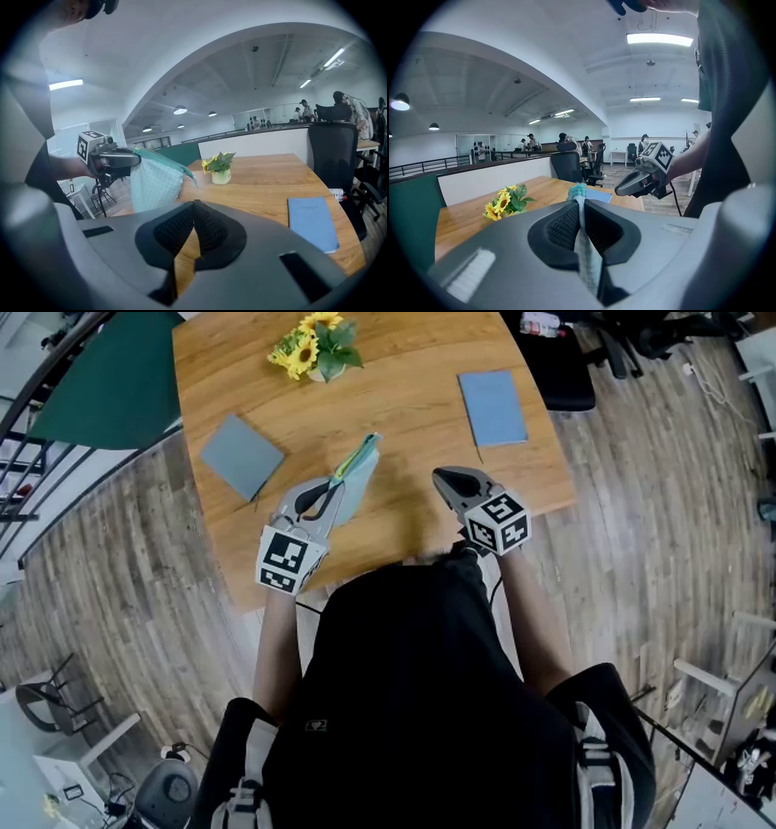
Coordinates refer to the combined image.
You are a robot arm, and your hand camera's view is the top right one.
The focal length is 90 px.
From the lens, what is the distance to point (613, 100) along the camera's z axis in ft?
12.683

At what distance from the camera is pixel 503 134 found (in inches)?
171.36

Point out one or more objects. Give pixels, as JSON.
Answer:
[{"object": "pouch", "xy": [584, 242]}]

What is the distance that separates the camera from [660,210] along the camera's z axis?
118.1cm

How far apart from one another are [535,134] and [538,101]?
2.628 m

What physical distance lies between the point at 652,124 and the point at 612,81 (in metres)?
2.755

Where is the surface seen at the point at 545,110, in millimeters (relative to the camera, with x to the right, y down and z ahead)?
(-2114, -2491, 4666)

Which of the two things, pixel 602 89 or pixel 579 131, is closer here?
pixel 602 89

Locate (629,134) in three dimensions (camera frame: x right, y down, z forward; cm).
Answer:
(230.3, -97.0, 415.3)

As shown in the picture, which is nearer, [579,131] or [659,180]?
[659,180]

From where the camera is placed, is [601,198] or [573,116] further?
[573,116]

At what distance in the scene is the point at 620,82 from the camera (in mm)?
2687

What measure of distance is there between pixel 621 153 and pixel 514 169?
459.9cm

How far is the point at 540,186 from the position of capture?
2.352 feet

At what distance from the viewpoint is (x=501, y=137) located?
13.916ft

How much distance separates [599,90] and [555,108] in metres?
2.459

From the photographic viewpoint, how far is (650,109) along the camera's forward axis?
3.575 m

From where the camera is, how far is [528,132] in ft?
18.503
